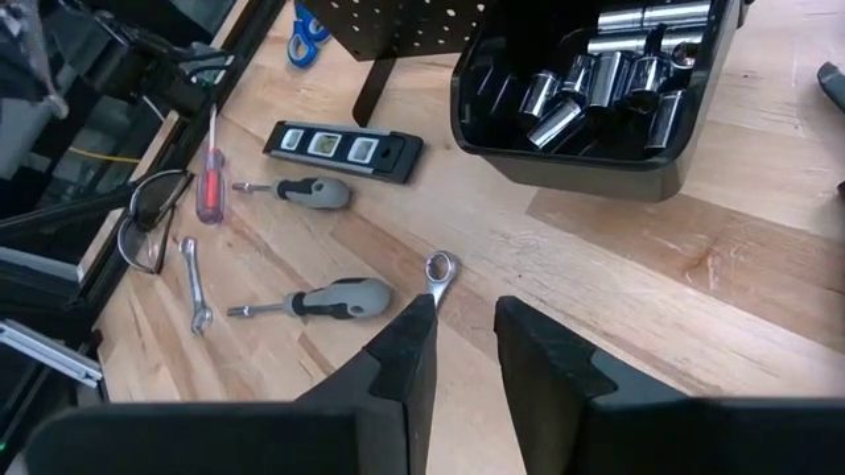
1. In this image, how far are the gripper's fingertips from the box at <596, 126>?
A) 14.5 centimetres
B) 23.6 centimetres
A)
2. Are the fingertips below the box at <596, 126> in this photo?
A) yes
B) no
A)
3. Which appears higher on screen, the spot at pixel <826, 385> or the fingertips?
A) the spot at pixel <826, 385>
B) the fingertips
B)
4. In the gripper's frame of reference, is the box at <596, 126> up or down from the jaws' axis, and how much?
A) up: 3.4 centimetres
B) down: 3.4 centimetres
A)
